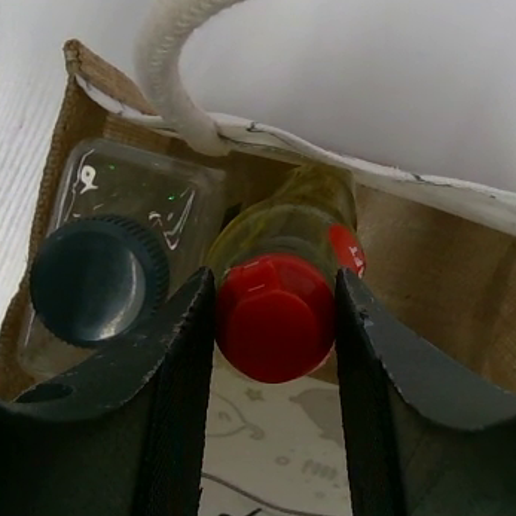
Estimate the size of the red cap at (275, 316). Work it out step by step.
Actual span ≈ 2.8 cm
Edge pixels: (275, 255), (275, 382)
Span in pixels = 382 - 255 = 127 px
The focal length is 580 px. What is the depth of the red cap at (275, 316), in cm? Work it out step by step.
Depth = focal length * actual span / span in pixels = 580 * 2.8 / 127 = 12.8 cm
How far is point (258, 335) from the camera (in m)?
0.128
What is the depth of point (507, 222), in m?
0.200
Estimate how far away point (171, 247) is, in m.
0.165
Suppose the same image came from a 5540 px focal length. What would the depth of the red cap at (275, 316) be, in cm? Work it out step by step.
Depth = focal length * actual span / span in pixels = 5540 * 2.8 / 127 = 122.1 cm
